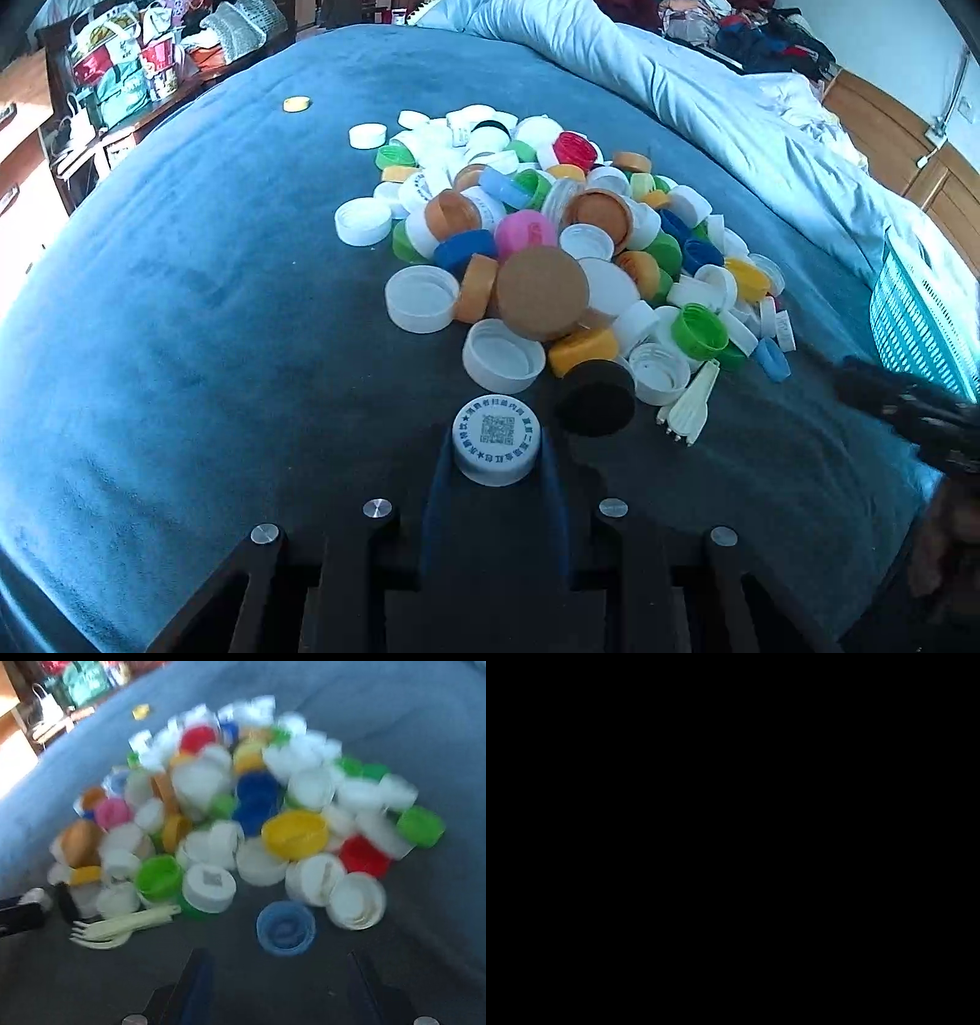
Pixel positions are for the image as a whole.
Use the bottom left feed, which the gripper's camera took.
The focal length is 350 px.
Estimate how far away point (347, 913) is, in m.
0.175
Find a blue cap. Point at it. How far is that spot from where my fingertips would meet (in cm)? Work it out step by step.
Where the fingertips would meet: pixel (278, 963), depth ≈ 12.9 cm
Blue cap: pixel (286, 927), depth ≈ 18.2 cm
Forward = object depth − fingertip depth = 18.2 − 12.9 = 5.3 cm
Right of the fingertips ≈ 0.5 cm
Down from the fingertips ≈ -0.5 cm
Total distance = √(forward² + right² + down²) = √(5.3² + 0.5² + (-0.5)²) = 5.3 cm
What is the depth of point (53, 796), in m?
0.384
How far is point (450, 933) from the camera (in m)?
0.165
